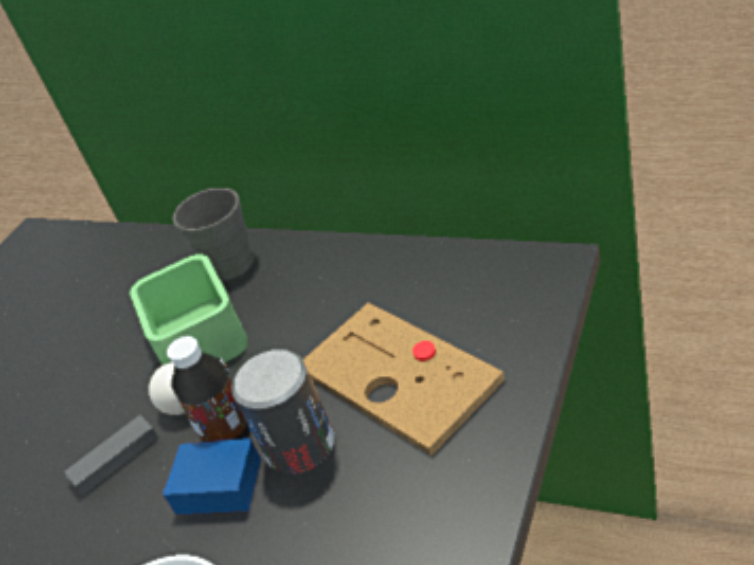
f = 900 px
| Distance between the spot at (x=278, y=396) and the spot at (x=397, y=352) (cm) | 19 cm |
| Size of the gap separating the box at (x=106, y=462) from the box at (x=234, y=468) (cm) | 6 cm |
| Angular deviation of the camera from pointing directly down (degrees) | 50 degrees |
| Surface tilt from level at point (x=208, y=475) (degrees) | 0 degrees |
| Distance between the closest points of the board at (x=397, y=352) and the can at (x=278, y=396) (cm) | 3 cm |
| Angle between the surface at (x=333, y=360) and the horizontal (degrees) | 0 degrees |
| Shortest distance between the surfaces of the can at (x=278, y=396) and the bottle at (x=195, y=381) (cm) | 3 cm |
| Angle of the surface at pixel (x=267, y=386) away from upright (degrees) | 90 degrees |
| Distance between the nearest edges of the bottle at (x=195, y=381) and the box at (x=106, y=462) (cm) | 5 cm |
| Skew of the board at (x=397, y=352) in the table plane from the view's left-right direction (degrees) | 45 degrees |
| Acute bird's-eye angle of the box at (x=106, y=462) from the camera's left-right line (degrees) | 41 degrees |
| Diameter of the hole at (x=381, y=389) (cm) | 4 cm |
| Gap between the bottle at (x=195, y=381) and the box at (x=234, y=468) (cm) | 1 cm |
